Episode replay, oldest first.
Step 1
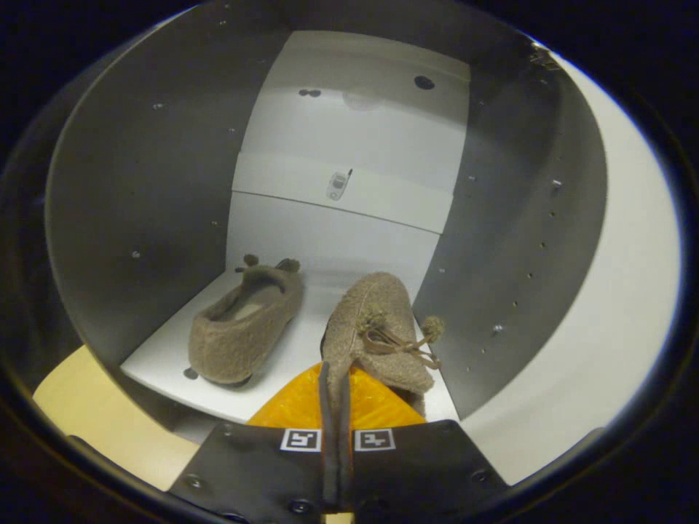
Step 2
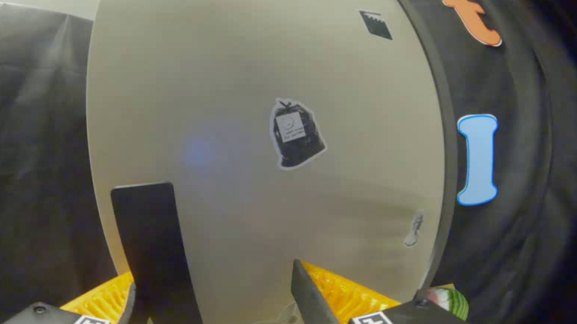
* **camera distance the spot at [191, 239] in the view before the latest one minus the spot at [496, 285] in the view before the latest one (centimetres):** 4.9
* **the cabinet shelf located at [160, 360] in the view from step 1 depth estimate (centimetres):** 16.1
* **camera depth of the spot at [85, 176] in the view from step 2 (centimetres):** 57.8
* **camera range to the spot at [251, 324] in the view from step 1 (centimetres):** 17.4
